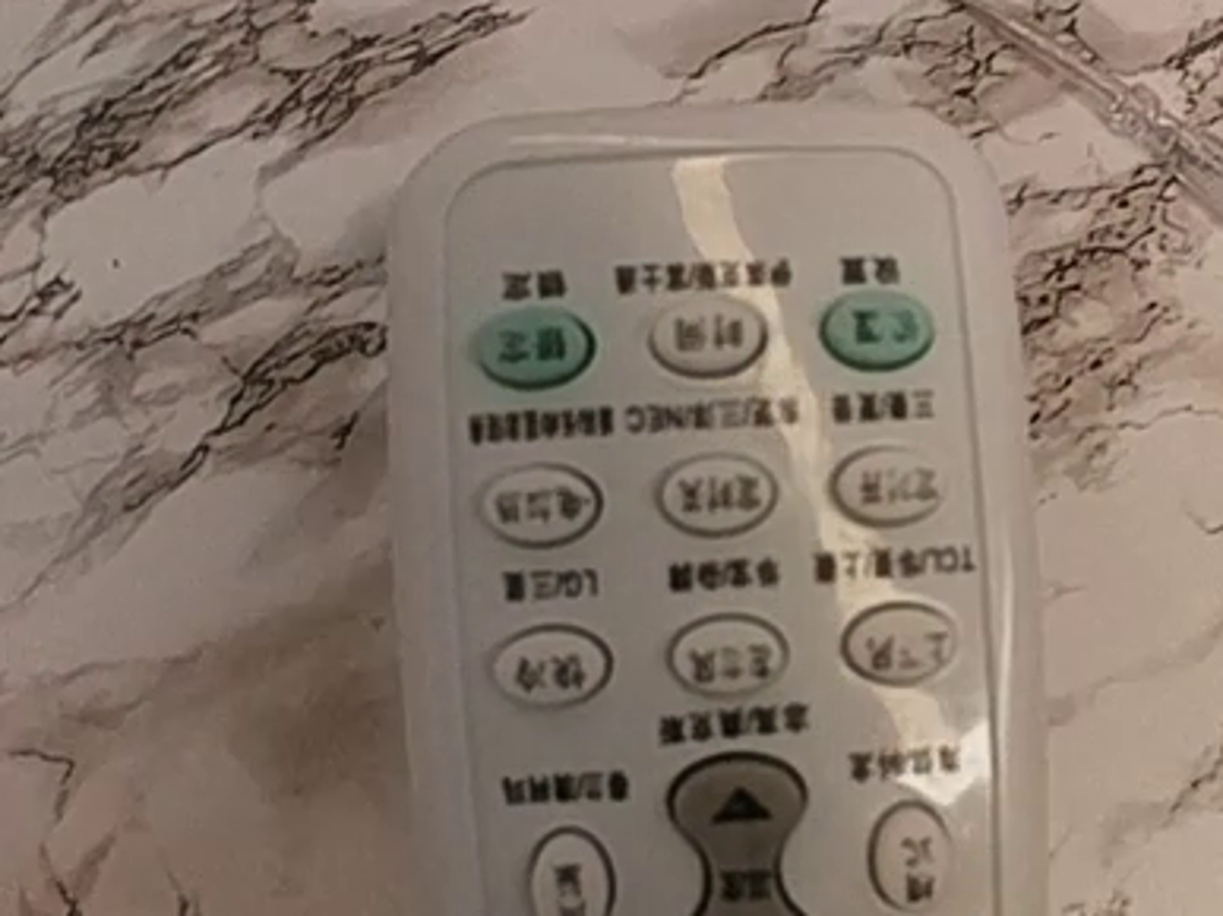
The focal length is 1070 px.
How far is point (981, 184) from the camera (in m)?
0.078
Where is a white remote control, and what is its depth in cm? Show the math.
Location: (715, 529)
Opposite edges: (409, 721), (1034, 694)
Size in the image = sqrt((1034 - 409)^2 + (721 - 694)^2) = 626 px
True size: about 4.6 cm
Depth = focal length * true size / size in the image = 1070 * 4.6 / 626 = 7.9 cm
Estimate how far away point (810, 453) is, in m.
0.075
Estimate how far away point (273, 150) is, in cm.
21.3
